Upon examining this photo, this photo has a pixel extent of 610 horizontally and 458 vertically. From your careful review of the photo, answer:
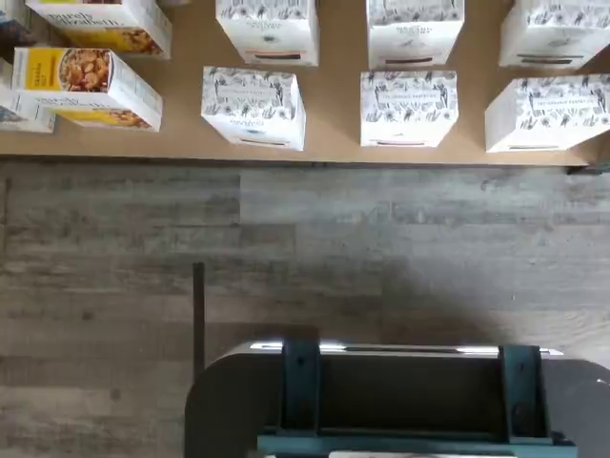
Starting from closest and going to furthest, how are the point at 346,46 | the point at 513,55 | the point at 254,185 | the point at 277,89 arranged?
the point at 277,89 → the point at 513,55 → the point at 346,46 → the point at 254,185

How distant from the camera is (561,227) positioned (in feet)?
3.136

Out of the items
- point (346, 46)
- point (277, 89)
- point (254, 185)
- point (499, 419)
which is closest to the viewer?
point (499, 419)

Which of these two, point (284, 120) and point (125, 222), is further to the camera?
point (125, 222)

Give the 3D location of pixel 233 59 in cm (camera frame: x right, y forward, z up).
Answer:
(-12.9, 94.2, 29.3)

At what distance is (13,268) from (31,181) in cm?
15.7

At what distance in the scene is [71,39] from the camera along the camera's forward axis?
34.25 inches

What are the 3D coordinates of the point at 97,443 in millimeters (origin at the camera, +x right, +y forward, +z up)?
(-375, 1007, -354)

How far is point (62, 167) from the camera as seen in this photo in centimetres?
103.0

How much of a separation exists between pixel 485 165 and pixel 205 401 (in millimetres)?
600

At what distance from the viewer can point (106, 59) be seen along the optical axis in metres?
0.750

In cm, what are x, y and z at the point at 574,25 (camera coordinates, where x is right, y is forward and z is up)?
(33.1, 73.4, 27.1)

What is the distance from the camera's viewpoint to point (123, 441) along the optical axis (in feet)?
3.293

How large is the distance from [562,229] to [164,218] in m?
0.677

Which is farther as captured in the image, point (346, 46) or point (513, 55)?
point (346, 46)

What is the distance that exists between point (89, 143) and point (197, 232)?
0.228 metres

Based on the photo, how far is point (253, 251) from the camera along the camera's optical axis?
3.267ft

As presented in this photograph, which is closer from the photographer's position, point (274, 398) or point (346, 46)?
point (274, 398)

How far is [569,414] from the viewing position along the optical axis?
63.3 cm

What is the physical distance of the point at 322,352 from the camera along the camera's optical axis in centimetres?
65.2

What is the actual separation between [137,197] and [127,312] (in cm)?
20.3

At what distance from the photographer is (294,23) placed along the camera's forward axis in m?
0.770

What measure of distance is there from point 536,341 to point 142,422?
2.237 ft
